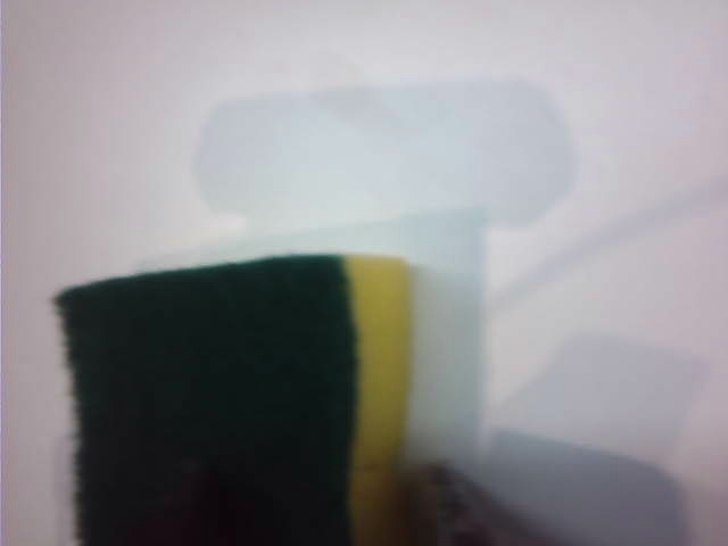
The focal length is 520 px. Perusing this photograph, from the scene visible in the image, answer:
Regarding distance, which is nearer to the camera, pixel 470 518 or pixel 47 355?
pixel 470 518

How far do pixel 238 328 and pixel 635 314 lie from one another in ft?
0.219

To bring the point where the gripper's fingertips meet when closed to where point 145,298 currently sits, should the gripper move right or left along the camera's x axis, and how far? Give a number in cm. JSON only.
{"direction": "left", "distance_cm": 3.2}

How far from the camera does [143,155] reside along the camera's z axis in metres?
0.141

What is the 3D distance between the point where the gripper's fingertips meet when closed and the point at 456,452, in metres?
0.026

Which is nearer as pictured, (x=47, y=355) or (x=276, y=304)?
(x=276, y=304)

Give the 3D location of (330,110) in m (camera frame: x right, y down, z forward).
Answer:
(-0.009, -0.035, 0.114)

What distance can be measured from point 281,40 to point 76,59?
0.246ft

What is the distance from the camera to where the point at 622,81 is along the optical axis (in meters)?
0.089

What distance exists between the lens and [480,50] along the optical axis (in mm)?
99

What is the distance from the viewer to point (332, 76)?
0.114 m

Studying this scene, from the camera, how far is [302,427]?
0.084 metres

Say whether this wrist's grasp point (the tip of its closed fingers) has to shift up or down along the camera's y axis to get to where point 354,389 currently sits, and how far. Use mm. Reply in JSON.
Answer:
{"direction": "up", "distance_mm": 17}

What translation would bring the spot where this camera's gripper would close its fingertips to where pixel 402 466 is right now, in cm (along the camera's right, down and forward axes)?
(1.5, 0.2, 0.8)

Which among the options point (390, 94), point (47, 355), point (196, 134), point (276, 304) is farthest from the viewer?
point (47, 355)

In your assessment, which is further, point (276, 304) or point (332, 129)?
point (332, 129)

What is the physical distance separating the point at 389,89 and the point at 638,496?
89 mm

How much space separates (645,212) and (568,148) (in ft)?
0.056

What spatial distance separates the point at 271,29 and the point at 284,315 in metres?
0.075

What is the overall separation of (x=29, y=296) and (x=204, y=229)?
2.96 inches

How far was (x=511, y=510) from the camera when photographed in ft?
0.318

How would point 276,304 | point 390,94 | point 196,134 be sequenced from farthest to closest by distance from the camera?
point 196,134 → point 390,94 → point 276,304

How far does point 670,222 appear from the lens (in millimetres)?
85

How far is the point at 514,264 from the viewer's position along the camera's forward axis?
0.316 feet

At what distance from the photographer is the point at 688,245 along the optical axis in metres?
0.084

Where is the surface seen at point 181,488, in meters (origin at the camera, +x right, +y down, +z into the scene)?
(-0.033, 0.038, 0.091)

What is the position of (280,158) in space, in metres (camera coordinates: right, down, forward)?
(-0.021, -0.026, 0.120)
